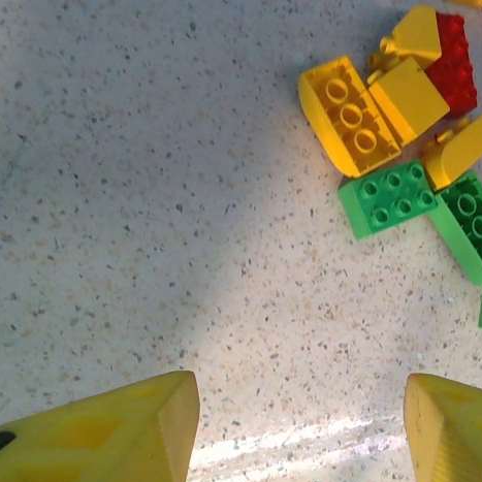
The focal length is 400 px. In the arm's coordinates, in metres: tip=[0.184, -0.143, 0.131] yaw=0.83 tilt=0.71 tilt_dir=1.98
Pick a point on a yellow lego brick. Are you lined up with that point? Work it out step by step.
Yellow lego brick: pixel (342, 113)
Spot straight below the gripper: (224, 349)
Error right in the picture ≈ 0.057 m
Error up in the picture ≈ 0.128 m
Picture right, in the arm's axes = (cos(yaw), sin(yaw)) = (cos(0.83), sin(0.83)) = (0.675, 0.738)
Picture up, in the arm's axes = (-sin(yaw), cos(yaw)) = (-0.738, 0.675)
Move = error right * picture right + error up * picture up = 0.057 * (0.675, 0.738) + 0.128 * (-0.738, 0.675) = (-0.056, 0.128) m
Target = tip + move = (0.184, -0.143) + (-0.056, 0.128) = (0.128, -0.015) m
Distance to move = sqrt((-0.056)^2 + 0.128^2) = 0.140 m
Lined up (within 0.02 m)? 0.140 >= 0.02, so no
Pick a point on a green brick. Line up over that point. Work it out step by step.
Green brick: pixel (468, 221)
Spot straight below the gripper: (224, 349)
Error right in the picture ≈ 0.140 m
Error up in the picture ≈ 0.074 m
Picture right, in the arm's axes = (cos(yaw), sin(yaw)) = (cos(0.83), sin(0.83)) = (0.675, 0.738)
Picture up, in the arm's axes = (-sin(yaw), cos(yaw)) = (-0.738, 0.675)
Move = error right * picture right + error up * picture up = 0.140 * (0.675, 0.738) + 0.074 * (-0.738, 0.675) = (0.040, 0.153) m
Target = tip + move = (0.184, -0.143) + (0.040, 0.153) = (0.224, 0.010) m
Distance to move = sqrt(0.040^2 + 0.153^2) = 0.158 m
Lined up already (within 0.02 m)? 0.158 >= 0.02, so no
